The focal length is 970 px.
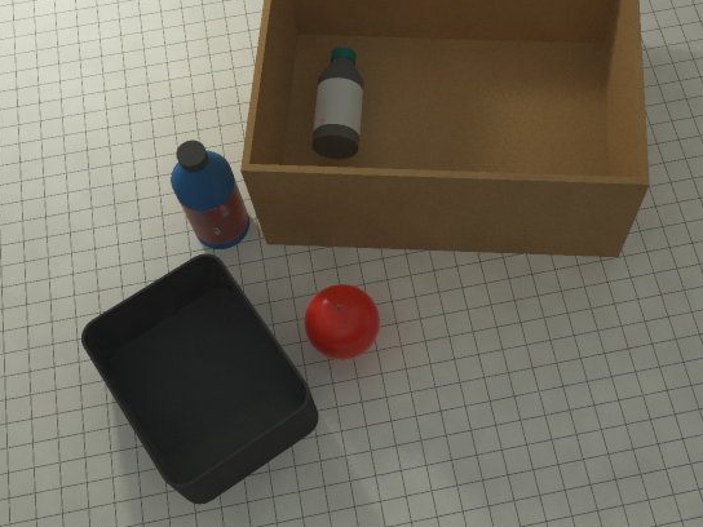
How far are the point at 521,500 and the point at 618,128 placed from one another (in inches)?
16.61

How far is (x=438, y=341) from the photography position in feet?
3.469

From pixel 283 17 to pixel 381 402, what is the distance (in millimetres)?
456

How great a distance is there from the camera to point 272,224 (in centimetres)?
107.1

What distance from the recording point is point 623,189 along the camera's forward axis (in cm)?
94.0

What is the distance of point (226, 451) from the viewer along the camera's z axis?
3.354 ft

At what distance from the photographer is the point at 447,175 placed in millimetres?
948

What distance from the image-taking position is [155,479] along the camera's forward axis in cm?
101.9

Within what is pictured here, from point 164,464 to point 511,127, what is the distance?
553mm

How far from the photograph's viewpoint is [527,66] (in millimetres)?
1193

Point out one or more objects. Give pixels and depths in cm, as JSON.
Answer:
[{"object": "bin", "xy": [200, 379], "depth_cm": 105.7}, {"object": "bottle", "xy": [339, 107], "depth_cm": 112.3}]

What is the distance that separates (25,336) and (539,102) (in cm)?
65.3

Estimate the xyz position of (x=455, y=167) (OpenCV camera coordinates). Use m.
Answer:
(0.123, -0.113, 1.142)

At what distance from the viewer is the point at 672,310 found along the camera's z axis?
1.052 meters

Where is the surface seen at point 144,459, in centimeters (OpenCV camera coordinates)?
(-21.6, 20.5, 102.9)
